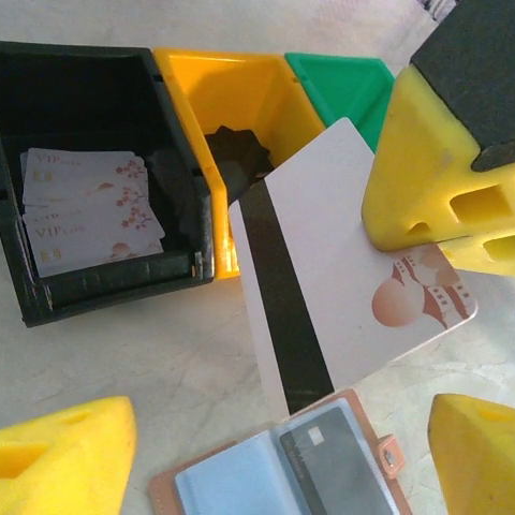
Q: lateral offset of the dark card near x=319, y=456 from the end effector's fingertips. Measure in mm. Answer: right 27
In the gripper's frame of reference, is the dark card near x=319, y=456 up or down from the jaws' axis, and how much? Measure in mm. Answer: down 173
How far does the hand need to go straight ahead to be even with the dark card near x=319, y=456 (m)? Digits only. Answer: 0.129
